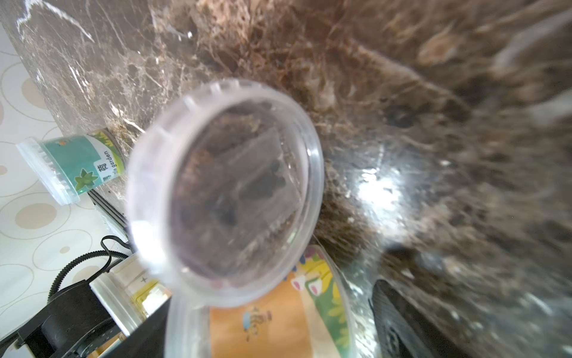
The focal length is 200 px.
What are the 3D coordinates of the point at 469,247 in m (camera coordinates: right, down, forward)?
(0.069, 0.024, 0.074)

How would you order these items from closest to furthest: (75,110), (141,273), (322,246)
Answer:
(322,246) < (141,273) < (75,110)

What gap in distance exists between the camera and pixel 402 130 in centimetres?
7.0

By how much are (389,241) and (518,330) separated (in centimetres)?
5.3

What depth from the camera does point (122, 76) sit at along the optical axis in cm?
16.1

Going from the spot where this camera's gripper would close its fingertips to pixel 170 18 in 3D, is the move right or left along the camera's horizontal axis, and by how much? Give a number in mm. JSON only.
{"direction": "left", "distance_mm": 62}

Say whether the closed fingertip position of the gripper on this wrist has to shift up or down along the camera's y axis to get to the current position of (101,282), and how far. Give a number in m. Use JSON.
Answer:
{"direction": "down", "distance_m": 0.046}

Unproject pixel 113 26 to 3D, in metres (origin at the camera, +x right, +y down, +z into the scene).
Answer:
(-0.119, -0.097, 0.138)

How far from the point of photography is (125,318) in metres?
0.19

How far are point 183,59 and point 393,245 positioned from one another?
0.14 m

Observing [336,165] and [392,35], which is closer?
[392,35]

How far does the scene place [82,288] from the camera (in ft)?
0.96

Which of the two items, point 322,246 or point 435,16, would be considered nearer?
point 435,16

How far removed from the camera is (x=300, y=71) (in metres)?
0.08

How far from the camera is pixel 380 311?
0.09 metres

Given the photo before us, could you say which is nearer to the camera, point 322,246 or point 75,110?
point 322,246

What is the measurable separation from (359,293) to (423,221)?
0.201ft

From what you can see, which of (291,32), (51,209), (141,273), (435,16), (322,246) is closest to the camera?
(435,16)

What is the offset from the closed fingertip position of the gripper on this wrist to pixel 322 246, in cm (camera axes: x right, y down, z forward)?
(2.2, -1.3, 2.2)

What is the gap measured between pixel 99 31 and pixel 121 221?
0.38 meters

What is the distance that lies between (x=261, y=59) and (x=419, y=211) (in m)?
0.09

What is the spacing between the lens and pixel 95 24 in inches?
5.92

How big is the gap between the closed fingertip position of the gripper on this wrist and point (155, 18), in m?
0.15

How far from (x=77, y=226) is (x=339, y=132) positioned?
0.71 m

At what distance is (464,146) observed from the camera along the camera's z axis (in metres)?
0.06

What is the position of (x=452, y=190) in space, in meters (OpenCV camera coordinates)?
(0.058, 0.004, 0.069)

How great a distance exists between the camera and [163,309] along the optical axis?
0.07m
